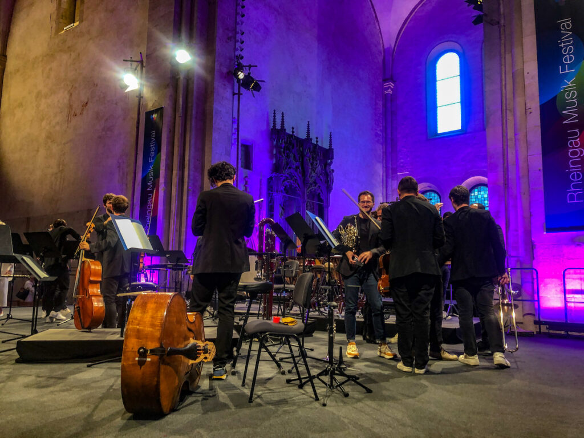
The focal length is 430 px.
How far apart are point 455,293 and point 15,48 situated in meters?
19.3

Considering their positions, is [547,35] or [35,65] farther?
[35,65]

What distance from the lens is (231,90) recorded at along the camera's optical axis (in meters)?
11.3

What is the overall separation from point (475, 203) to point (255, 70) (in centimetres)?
914

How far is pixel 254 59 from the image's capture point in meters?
12.8

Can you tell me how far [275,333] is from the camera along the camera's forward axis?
3359 mm

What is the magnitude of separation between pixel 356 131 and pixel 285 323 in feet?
47.9

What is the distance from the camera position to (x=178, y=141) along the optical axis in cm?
1070

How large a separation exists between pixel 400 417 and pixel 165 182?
29.6 ft

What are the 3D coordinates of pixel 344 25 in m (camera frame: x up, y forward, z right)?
(7.71, 17.06, 2.08)

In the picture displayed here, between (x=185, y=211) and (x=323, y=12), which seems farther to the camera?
(x=323, y=12)

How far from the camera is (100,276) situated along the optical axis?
5.21m

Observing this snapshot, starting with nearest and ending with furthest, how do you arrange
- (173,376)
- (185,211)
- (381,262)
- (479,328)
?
(173,376) → (381,262) → (479,328) → (185,211)

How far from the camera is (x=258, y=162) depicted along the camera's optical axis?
12688mm

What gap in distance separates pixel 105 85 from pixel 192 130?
4774 mm

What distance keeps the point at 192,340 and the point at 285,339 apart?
193 centimetres

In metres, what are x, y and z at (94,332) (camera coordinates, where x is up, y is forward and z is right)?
(-1.27, 4.81, -2.23)

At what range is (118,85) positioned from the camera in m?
13.1

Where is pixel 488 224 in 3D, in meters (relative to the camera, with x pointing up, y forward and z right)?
(-0.06, 4.62, 2.12)

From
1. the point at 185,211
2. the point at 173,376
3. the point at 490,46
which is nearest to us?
the point at 173,376

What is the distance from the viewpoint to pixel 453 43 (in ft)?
57.5

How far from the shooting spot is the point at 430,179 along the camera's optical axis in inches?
691
